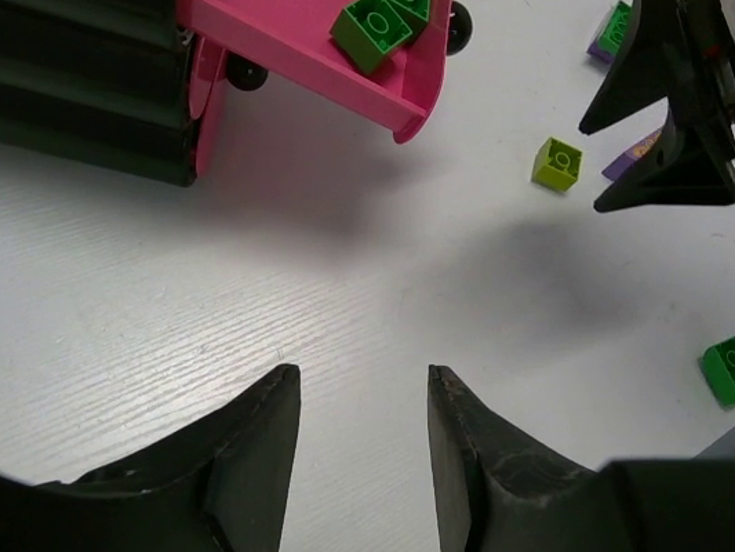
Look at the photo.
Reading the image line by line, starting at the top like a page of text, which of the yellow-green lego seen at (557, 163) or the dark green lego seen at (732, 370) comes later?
the dark green lego
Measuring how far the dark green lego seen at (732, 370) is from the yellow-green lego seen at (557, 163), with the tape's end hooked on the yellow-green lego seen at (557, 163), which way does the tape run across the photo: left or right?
right
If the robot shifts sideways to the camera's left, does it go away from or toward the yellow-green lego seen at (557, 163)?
away from
